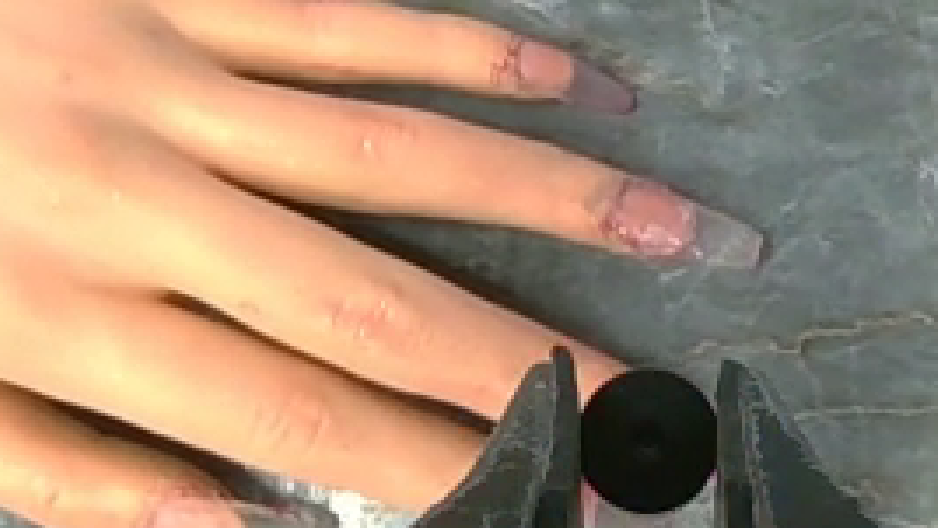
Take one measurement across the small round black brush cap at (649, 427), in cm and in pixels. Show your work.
Actual span ~ 1.4 cm
Edge pixels: (649, 372), (649, 512)
Span in pixels = 512 - 372 = 140 px
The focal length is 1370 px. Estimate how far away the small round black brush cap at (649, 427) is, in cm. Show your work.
Distance from the camera = focal length * actual span / span in pixels = 1370 * 1.4 / 140 = 13.7 cm
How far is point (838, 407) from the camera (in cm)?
20.9
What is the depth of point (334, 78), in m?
0.209
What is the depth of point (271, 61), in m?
0.205
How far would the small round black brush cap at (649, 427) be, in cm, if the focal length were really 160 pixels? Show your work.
Distance from the camera = focal length * actual span / span in pixels = 160 * 1.4 / 140 = 1.6 cm
